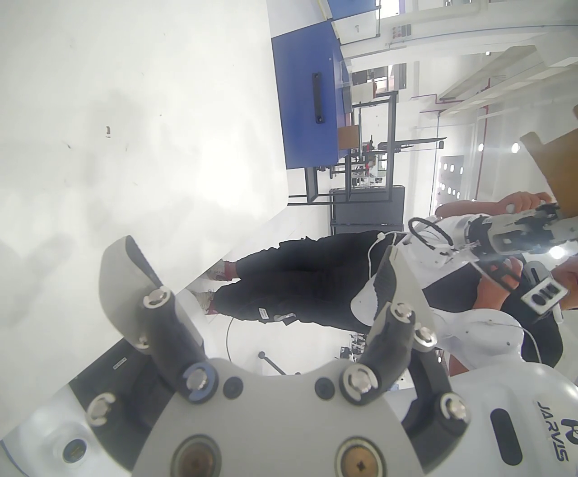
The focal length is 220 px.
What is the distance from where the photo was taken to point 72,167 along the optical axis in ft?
0.605

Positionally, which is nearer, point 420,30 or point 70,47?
point 70,47

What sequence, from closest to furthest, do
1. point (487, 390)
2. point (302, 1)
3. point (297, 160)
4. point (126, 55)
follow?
1. point (126, 55)
2. point (487, 390)
3. point (297, 160)
4. point (302, 1)

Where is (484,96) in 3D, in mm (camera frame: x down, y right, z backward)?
(-3364, 4836, -4675)

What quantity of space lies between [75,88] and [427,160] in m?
7.089

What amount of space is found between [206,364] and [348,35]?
21.395ft

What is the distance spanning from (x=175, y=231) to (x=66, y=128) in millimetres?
156

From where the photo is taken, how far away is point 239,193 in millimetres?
442

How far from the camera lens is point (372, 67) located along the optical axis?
4950 millimetres

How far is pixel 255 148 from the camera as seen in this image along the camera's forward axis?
1.647ft

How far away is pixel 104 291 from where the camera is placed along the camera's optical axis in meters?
0.074

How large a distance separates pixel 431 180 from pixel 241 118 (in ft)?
22.529

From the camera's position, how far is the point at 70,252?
0.607 feet

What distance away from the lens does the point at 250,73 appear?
1.552 feet

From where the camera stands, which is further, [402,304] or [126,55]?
[126,55]

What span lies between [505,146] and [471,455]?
23.274ft

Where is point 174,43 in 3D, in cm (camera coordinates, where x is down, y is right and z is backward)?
(-26.8, -14.7, -28.0)

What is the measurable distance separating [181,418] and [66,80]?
0.278m

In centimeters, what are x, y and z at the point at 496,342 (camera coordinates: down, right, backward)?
(20.6, 42.4, -39.3)

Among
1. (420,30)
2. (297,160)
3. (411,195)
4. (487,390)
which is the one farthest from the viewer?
(411,195)

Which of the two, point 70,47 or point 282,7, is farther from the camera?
point 282,7

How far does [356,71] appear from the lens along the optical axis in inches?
202.93

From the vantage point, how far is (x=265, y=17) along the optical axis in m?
0.524
